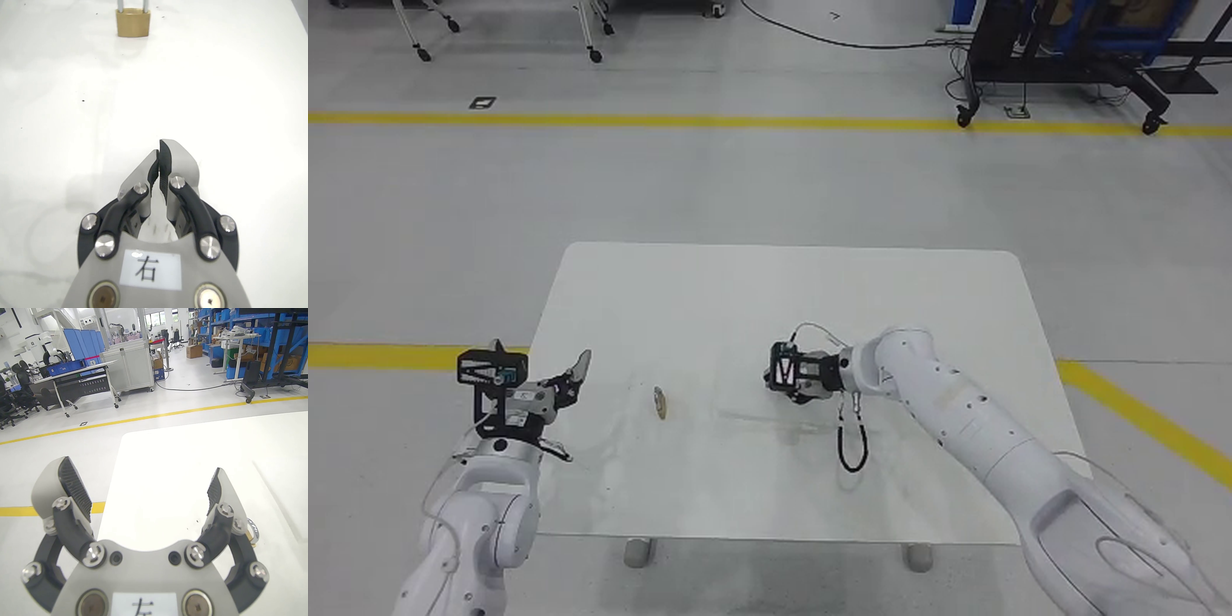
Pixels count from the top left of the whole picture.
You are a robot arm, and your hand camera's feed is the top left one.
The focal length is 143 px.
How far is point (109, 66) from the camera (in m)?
0.191
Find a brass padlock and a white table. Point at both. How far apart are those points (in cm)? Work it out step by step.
Brass padlock: pixel (133, 24), depth ≈ 18.9 cm
White table: pixel (228, 88), depth ≈ 20.8 cm
Gap across the image ≈ 16.2 cm
Depth gap = 20.8 - 18.9 = 1.9 cm
Total distance = √(gap across the image² + depth gap²) = √(16.2² + 1.9²) = 16.3 cm
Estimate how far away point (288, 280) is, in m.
0.153
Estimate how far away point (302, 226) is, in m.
0.173
